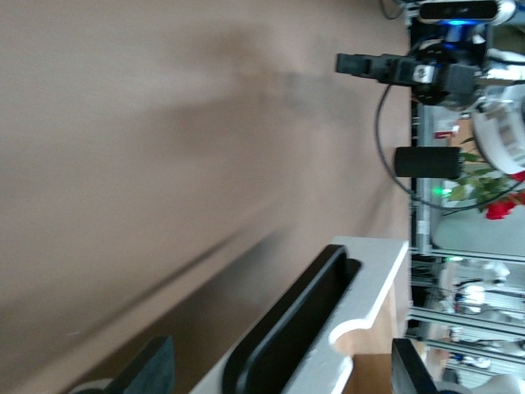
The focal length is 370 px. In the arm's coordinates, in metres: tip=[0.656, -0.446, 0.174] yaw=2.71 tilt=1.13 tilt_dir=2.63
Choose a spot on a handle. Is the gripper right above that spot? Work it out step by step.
Handle: at (285, 339)
Where the gripper would land: (40, 283)
Gap right in the image ~ 0.044 m
Gap up in the image ~ -0.026 m
Image right, in the arm's axes = (cos(yaw), sin(yaw)) = (cos(2.71), sin(2.71)) = (-0.908, 0.418)
Image up, in the arm's axes = (-sin(yaw), cos(yaw)) = (-0.418, -0.908)
Move = gap right * image right + gap up * image up = 0.044 * (-0.908, 0.418) + (-0.026) * (-0.418, -0.908) = (-0.029, 0.042) m
Target = tip + move = (0.656, -0.446) + (-0.029, 0.042) = (0.627, -0.404) m
Distance to move = sqrt((-0.029)**2 + 0.042**2) = 0.051 m
Lined up (within 0.02 m)? 0.051 >= 0.02, so no
